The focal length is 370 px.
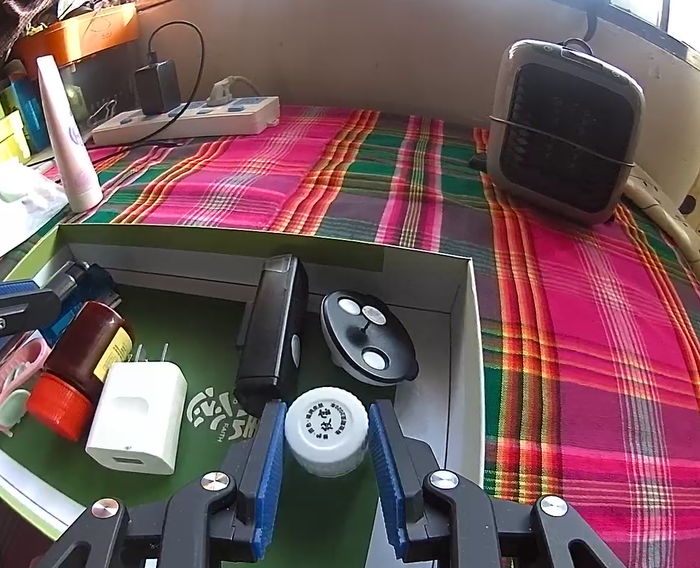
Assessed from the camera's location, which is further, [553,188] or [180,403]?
[553,188]

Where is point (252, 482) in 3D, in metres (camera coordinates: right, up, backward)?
(-0.022, -0.045, -0.073)

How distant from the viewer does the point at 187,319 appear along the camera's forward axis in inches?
6.61

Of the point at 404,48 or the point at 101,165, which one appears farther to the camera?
the point at 404,48

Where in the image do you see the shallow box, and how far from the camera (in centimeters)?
[471, 371], 11.9 centimeters

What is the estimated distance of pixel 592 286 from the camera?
0.202 m

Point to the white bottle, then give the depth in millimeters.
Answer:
[327,432], 109 millimeters

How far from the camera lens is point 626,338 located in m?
0.170

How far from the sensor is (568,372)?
0.153 meters

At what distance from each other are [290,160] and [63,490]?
0.964 feet

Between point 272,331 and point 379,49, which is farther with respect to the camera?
point 379,49

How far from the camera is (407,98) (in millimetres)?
440

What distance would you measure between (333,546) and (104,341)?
119 mm

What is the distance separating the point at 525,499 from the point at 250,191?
0.830ft

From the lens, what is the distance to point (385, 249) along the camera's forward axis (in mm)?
157

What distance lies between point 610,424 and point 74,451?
24.1cm

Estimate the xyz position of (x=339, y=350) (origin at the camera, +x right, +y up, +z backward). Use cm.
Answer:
(-0.4, -2.4, -12.9)

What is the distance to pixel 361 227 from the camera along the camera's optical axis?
0.759ft

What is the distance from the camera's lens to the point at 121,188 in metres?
0.276
